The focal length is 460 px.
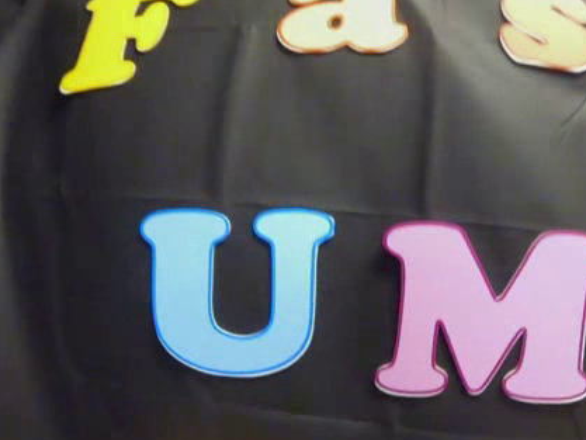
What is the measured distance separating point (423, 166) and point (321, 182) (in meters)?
0.166

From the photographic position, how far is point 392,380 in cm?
65.3

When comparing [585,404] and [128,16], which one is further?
[128,16]

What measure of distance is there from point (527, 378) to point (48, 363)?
0.879m

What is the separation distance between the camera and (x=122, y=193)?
30.22 inches

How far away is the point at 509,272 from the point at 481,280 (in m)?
0.049

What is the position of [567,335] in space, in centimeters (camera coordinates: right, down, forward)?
(42.3, 18.6, 58.0)

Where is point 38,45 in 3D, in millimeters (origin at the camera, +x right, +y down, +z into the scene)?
(-582, -484, 848)

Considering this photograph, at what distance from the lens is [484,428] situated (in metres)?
0.619

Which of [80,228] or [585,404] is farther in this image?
[80,228]

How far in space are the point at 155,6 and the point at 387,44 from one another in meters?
0.489

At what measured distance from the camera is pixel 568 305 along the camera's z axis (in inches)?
23.10

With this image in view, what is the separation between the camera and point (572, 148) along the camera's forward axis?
62.3cm

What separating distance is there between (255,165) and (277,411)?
469 millimetres

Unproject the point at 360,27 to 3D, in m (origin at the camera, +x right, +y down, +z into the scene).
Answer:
(0.111, -0.408, 0.755)

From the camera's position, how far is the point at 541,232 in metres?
0.621

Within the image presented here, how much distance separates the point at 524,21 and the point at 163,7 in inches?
27.61

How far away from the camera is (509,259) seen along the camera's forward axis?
634 millimetres

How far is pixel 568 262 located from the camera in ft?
1.958

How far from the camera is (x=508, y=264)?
0.634 m
